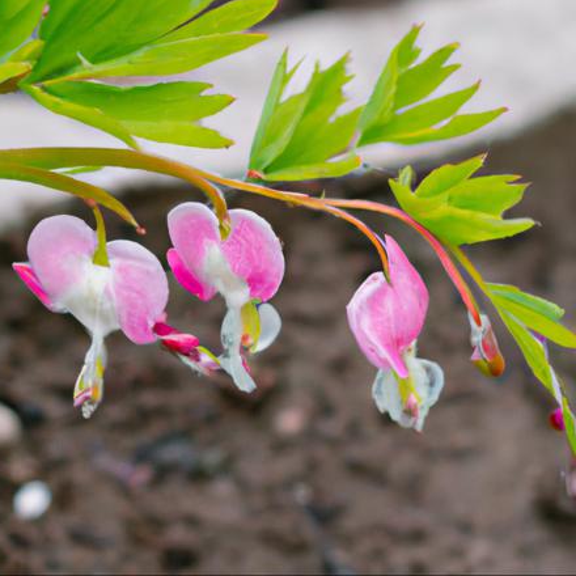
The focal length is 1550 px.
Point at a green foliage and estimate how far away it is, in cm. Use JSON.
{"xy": [139, 110], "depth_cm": 23.0}
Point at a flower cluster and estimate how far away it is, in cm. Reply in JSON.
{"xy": [242, 293], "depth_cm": 22.0}
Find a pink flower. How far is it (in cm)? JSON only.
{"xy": [100, 293], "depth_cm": 21.9}
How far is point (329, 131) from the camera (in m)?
0.233
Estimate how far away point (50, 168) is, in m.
0.228
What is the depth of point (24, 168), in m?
0.223
